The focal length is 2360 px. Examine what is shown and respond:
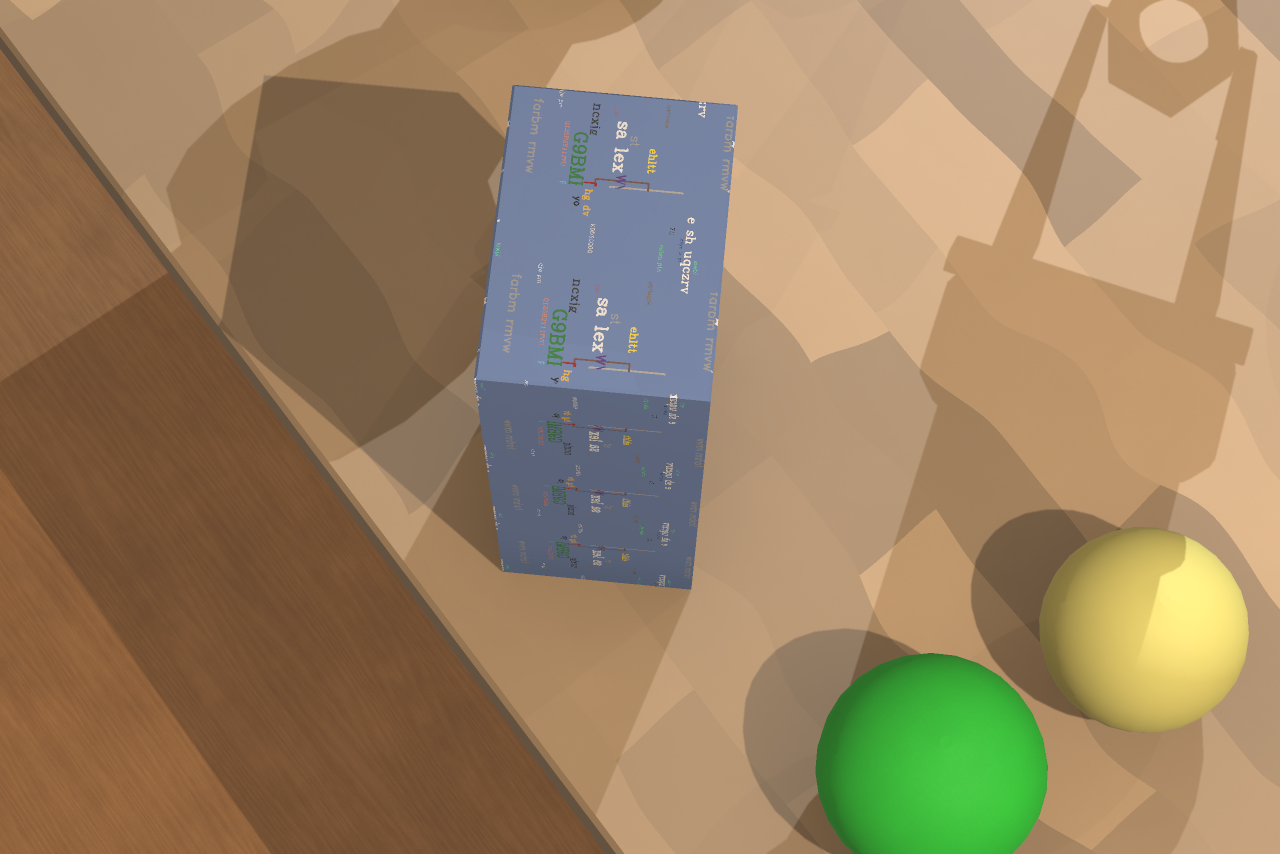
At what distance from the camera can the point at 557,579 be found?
80.5cm

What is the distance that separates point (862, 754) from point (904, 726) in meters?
0.02

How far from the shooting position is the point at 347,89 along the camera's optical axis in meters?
0.87

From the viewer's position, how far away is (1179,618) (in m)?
0.73

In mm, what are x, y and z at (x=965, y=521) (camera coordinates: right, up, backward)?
(112, -33, -814)

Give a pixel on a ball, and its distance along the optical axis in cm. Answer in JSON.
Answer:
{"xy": [1144, 630], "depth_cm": 73.4}

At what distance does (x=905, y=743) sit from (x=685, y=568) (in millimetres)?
106

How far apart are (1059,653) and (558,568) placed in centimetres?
16.9

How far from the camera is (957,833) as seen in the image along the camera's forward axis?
0.71 meters

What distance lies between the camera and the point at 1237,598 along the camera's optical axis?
75.0cm

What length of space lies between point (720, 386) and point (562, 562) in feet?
0.30

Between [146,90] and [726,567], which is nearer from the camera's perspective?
[726,567]

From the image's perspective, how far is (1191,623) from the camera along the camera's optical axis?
734 millimetres

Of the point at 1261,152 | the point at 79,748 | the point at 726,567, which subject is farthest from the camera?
the point at 79,748

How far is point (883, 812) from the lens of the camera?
0.72 m

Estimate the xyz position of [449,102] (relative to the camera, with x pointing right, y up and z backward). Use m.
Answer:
(-0.070, 0.120, -0.870)

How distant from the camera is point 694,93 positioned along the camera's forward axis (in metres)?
0.87

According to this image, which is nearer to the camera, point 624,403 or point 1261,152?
point 624,403
